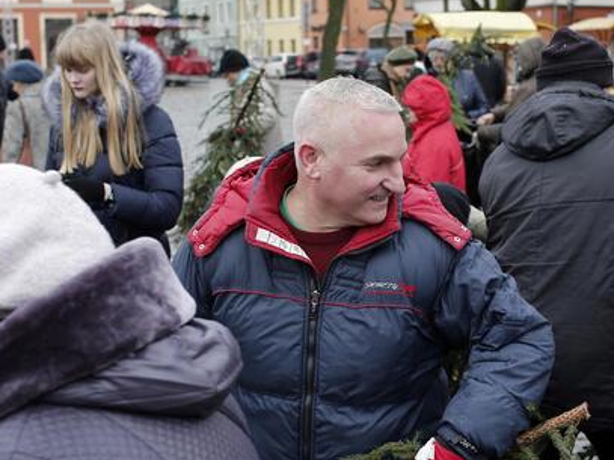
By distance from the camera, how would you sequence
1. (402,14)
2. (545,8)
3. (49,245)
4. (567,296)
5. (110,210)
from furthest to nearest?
(402,14), (545,8), (110,210), (567,296), (49,245)

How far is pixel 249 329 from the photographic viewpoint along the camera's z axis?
3.10 meters

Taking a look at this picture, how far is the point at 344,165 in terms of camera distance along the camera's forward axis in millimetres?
3089

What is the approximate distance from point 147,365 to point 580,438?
2.80 meters

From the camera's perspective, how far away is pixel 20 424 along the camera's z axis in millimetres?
1824

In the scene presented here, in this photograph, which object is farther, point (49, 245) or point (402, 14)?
point (402, 14)

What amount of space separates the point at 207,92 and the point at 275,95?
124 feet

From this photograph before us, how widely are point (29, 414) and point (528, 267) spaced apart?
2.48 meters

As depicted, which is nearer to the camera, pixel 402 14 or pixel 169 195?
pixel 169 195

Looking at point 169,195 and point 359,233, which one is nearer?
point 359,233

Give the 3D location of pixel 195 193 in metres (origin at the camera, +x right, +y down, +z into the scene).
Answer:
(-0.61, -0.20, 6.70)

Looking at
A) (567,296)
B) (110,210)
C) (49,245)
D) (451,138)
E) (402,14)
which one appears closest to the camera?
(49,245)

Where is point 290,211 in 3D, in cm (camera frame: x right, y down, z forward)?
(-4, -5, 327)

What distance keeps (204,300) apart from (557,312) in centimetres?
130

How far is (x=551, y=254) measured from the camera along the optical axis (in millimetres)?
3972

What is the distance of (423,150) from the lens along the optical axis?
7180mm

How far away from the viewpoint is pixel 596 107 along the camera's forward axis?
3958mm

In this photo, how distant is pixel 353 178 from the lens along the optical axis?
10.1 ft

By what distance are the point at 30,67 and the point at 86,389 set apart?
11.3 m

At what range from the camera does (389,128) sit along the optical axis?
10.2 feet

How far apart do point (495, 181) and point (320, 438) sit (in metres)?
1.45

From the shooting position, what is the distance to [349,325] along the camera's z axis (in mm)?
3062

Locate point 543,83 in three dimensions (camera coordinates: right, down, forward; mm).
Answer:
(836, -517, 4230)
